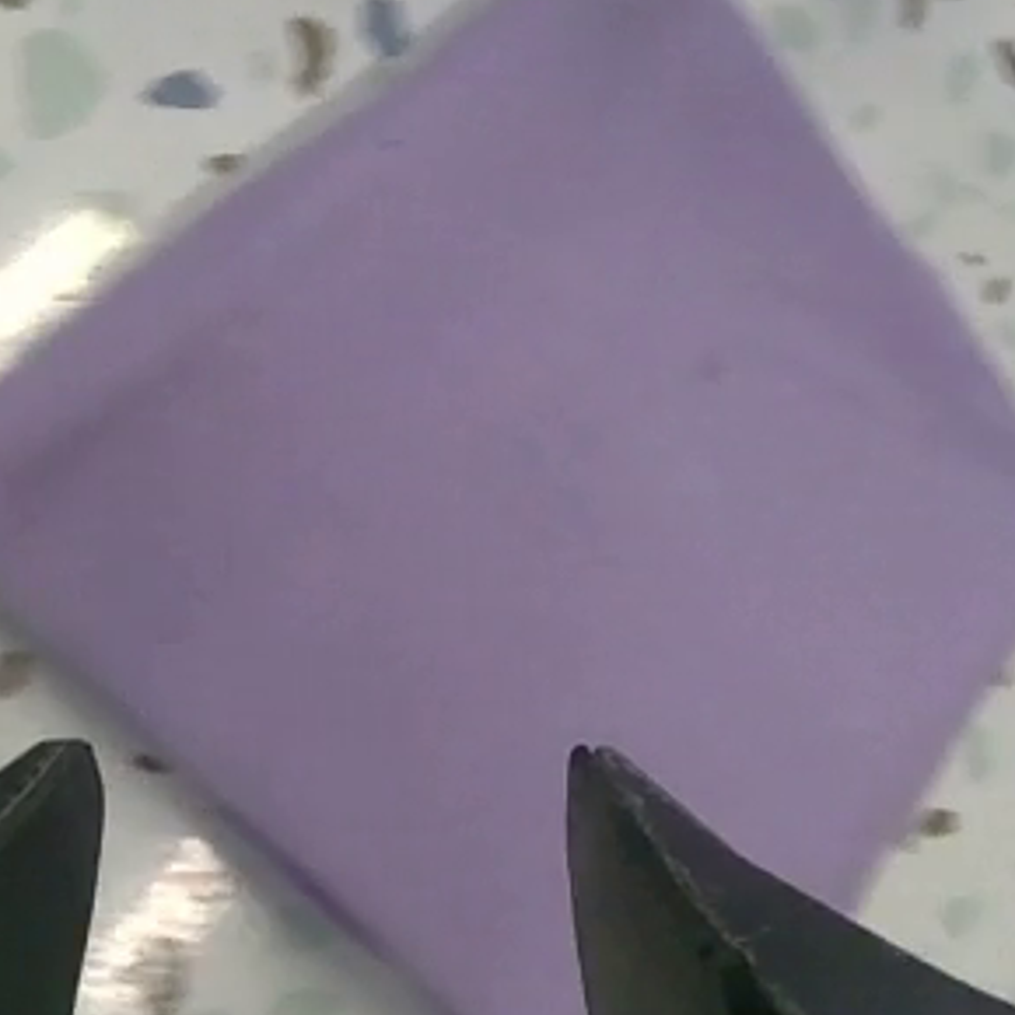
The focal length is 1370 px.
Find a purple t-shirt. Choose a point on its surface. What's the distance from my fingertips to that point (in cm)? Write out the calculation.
Where the fingertips would meet: pixel (328, 769), depth ≈ 14.8 cm
Purple t-shirt: pixel (558, 393), depth ≈ 33.7 cm
Forward = object depth - fingertip depth = 33.7 - 14.8 = 18.9 cm
Right of the fingertips ≈ 4.6 cm
Down from the fingertips ≈ -6.1 cm
Total distance = √(forward² + right² + down²) = √(18.9² + 4.6² + (-6.1)²) = 20.4 cm
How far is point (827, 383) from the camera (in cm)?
37.8
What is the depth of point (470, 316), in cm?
32.8
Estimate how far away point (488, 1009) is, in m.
0.31
